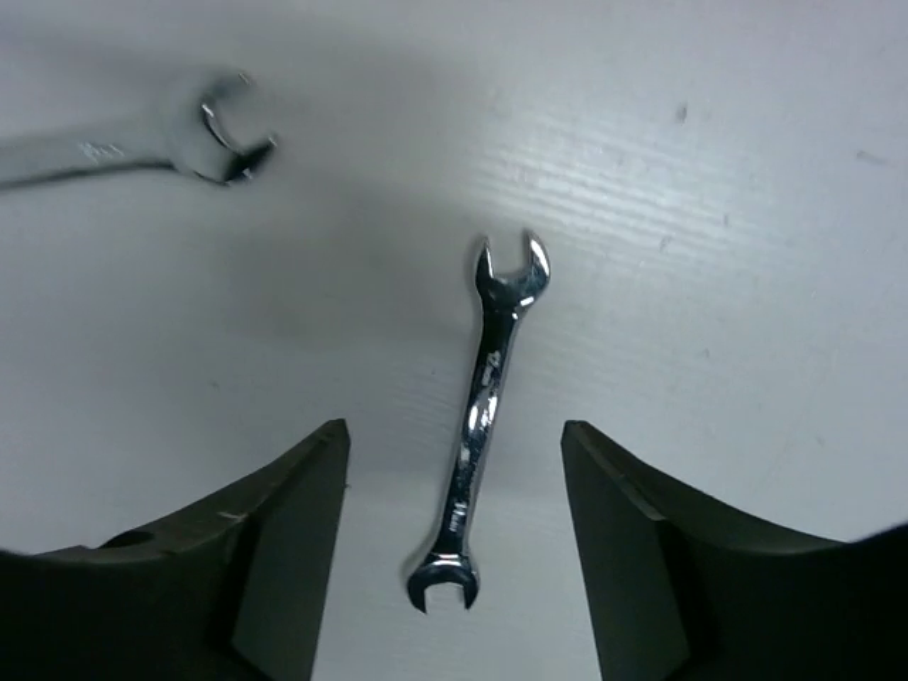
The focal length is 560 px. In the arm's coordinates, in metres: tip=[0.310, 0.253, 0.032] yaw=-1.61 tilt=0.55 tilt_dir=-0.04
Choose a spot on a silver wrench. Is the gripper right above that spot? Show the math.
Silver wrench: at (505, 297)
Where the gripper would land: (454, 376)
Error right in the picture ~ 0.017 m
Error up in the picture ~ 0.029 m
Picture right, in the arm's axes = (cos(yaw), sin(yaw)) = (cos(-1.61), sin(-1.61)) = (-0.039, -0.999)
Picture up, in the arm's axes = (-sin(yaw), cos(yaw)) = (0.999, -0.039)
Move = error right * picture right + error up * picture up = 0.017 * (-0.039, -0.999) + 0.029 * (0.999, -0.039) = (0.028, -0.018) m
New position = tip + move = (0.310, 0.253) + (0.028, -0.018) = (0.338, 0.235) m
Distance to move = sqrt(0.028**2 + (-0.018)**2) = 0.033 m
Lined up (within 0.02 m)? 0.033 >= 0.02, so no
